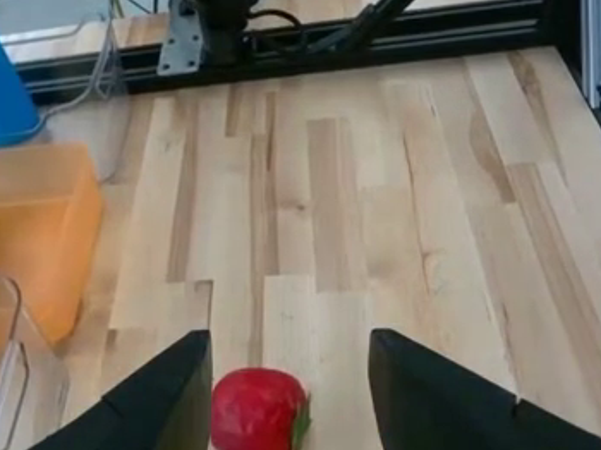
Image-frame vertical shift to point the jaws at the red strawberry = down
the red strawberry distance to camera (inches) = 13.7
